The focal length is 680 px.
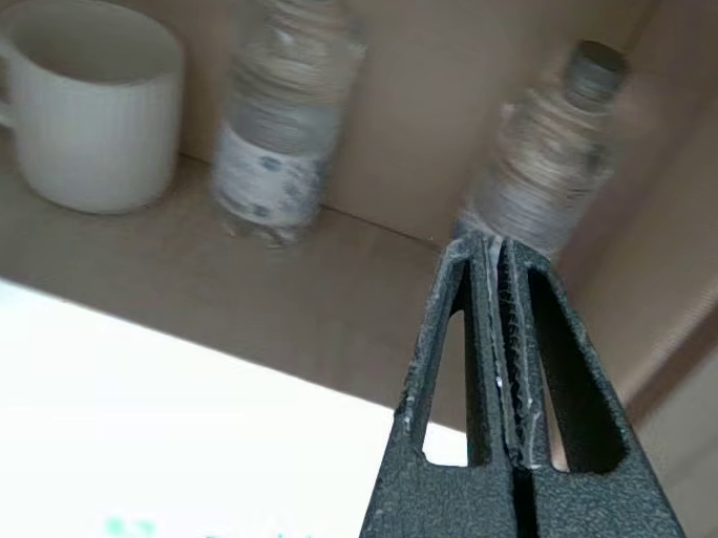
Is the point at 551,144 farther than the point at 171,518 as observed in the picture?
Yes

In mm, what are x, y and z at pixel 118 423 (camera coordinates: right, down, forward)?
(-120, 77, 353)

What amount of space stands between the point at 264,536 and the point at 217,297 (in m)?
0.172

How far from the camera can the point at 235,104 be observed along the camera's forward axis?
39.1cm

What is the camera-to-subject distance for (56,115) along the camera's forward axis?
392 mm

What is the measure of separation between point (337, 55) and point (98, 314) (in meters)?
0.197

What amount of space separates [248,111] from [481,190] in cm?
14.1

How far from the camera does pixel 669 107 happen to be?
1.230 ft

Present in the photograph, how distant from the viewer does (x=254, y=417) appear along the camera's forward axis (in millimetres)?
367

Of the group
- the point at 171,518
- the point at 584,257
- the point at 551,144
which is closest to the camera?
the point at 171,518

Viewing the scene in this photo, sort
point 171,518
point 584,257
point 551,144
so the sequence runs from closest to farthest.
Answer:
point 171,518, point 551,144, point 584,257

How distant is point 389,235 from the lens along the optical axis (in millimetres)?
502

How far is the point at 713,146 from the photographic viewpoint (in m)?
0.327

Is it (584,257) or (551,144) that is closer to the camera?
(551,144)

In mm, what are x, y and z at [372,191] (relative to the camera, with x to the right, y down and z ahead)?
(10, -56, 489)

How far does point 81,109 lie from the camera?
388 millimetres

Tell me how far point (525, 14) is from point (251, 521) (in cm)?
31.2

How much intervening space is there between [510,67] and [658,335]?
19.5 centimetres

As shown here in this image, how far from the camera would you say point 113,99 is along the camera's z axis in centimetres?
38.8

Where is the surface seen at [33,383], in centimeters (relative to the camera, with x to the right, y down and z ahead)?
(-16.3, 5.8, 36.0)

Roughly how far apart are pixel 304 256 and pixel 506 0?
0.207 m

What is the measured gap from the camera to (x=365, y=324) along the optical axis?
0.434 metres

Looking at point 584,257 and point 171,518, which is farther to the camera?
point 584,257
